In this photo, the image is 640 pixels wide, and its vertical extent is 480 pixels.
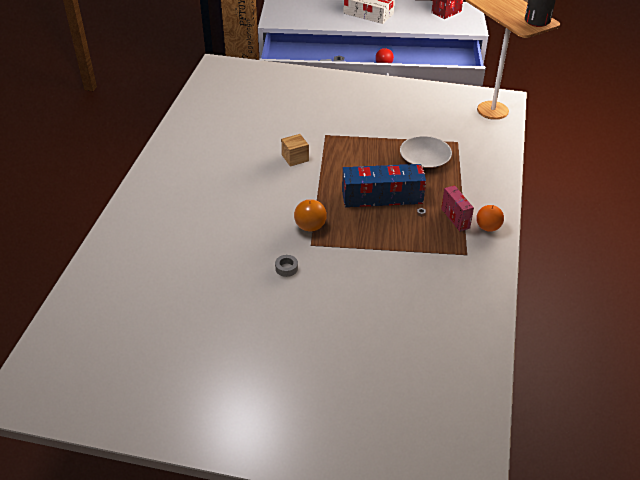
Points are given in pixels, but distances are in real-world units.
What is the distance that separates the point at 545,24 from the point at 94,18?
266.2 cm

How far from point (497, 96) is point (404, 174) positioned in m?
0.489

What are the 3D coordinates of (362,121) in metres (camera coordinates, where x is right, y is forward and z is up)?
(0.121, 2.188, 0.336)

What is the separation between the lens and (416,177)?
1881mm

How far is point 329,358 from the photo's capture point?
157.1 centimetres

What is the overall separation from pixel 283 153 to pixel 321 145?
117 millimetres

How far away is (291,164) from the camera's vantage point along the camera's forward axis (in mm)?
2030

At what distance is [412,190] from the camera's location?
6.202 feet

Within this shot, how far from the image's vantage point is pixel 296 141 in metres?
2.023

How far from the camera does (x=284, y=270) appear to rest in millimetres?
1727

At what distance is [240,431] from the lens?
4.740 feet

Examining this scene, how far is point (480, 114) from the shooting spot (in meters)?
2.211

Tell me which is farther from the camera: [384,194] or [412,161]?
[412,161]

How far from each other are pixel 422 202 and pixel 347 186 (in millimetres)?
200

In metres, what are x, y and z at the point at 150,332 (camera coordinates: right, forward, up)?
(-0.356, 1.619, -0.194)

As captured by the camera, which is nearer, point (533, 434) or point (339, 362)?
point (339, 362)

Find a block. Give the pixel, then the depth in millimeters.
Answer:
[295,150], 2005 millimeters

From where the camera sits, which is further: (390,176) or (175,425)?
(390,176)
